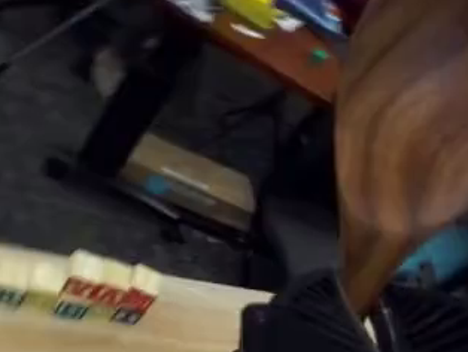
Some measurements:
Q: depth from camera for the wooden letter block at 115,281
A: 20.6 inches
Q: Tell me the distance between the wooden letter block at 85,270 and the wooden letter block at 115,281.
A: 1.2 inches
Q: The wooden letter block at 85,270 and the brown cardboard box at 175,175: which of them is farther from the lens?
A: the brown cardboard box
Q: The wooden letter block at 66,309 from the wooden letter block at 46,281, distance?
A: 1.4 inches
